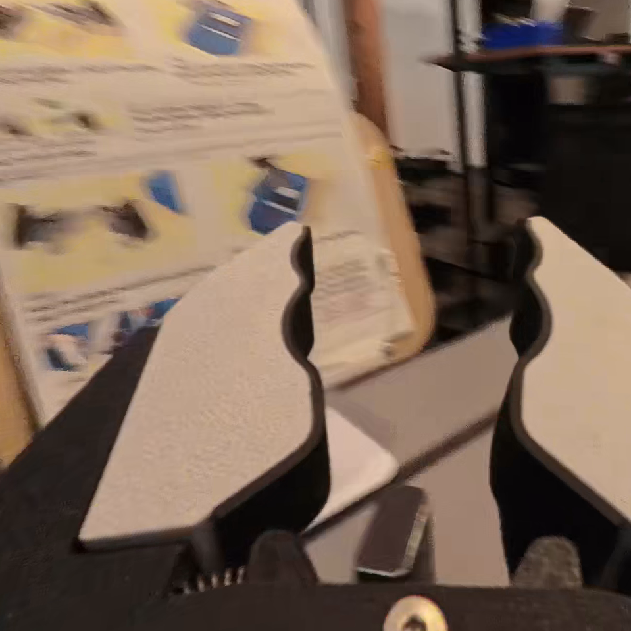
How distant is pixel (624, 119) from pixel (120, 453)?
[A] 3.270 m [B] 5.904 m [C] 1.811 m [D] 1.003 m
[C] 1.811 m
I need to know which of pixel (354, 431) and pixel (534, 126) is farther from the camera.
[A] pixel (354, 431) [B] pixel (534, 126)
[B] pixel (534, 126)
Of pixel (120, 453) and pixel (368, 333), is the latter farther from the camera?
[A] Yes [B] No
[A] Yes
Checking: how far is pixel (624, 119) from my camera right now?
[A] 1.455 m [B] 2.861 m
[A] 1.455 m
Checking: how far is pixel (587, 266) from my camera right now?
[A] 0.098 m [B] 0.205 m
[A] 0.098 m
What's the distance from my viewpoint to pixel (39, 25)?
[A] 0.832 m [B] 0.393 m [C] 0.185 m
[B] 0.393 m
